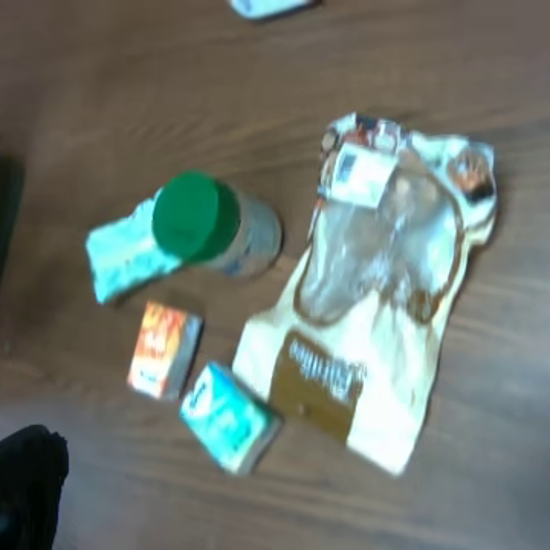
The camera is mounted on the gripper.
(1) Length of the green-lidded jar at pixel (216, 226) (centimetres)? Digits only.
Solution: 10.1
(2) Give me the width of the green-lidded jar at pixel (216, 226), please. I need it in centimetres. Digits only.
Solution: 6.0
(3) What would you say the width of the teal packet at pixel (232, 420) is (centimetres)? Digits only.
Solution: 7.5
